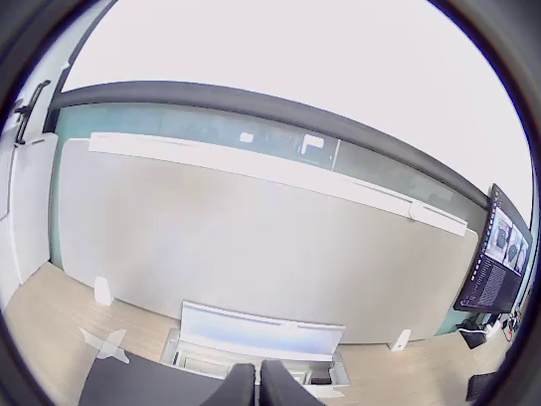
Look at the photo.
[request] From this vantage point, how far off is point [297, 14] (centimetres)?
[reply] approximately 33.6 cm
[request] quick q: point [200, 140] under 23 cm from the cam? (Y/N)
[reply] N
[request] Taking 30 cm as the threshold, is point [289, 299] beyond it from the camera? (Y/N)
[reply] Y
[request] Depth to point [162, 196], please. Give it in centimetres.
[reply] approximately 41.3 cm
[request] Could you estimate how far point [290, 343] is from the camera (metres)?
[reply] approximately 0.479 m
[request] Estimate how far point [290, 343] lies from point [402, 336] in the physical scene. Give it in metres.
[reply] approximately 0.278 m
